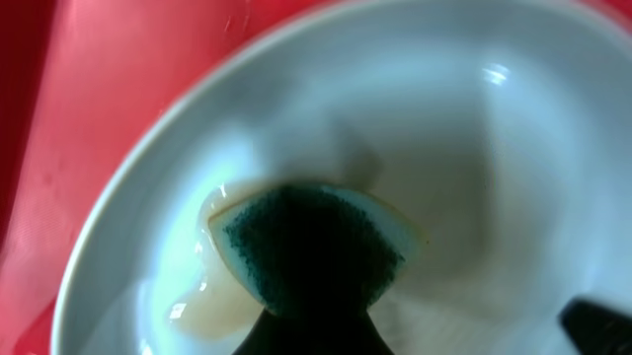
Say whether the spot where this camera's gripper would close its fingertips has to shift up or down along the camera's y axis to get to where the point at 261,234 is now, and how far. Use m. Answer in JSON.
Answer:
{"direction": "up", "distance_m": 0.020}

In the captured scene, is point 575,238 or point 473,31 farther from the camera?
point 575,238

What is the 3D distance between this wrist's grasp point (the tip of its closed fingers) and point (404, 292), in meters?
0.03

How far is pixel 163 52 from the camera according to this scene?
7.0 centimetres

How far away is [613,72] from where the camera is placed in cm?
9.7

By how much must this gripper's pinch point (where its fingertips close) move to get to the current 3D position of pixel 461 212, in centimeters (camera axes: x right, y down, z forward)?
(4.7, -2.3, 0.6)

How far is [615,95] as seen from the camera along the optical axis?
0.329 ft

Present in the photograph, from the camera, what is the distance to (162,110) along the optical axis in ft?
0.24

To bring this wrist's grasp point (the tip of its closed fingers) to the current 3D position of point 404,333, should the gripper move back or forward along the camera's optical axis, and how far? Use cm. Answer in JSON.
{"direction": "forward", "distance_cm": 1.9}

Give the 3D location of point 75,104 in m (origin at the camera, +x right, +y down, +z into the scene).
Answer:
(-0.053, -0.016, 0.069)

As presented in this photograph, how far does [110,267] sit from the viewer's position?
8.1cm

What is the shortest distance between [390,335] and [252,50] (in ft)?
0.33

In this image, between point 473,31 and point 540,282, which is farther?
point 540,282

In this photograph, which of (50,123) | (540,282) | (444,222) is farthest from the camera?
(540,282)

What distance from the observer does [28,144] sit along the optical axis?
0.07 meters

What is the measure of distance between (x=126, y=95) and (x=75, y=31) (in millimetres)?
15

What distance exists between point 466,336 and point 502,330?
1.7 centimetres

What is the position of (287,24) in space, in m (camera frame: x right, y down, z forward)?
(-0.007, -0.036, 0.073)

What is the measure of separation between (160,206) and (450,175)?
0.266 feet

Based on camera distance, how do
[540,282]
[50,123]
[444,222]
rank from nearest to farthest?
1. [50,123]
2. [444,222]
3. [540,282]

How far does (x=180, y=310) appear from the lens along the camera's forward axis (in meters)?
0.09

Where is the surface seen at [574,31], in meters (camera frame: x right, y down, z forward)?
(0.071, -0.041, 0.088)

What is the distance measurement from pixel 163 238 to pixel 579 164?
0.435ft

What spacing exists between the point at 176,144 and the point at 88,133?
19mm

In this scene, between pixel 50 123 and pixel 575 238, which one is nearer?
pixel 50 123

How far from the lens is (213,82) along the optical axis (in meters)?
0.07

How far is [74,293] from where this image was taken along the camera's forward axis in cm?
8.0
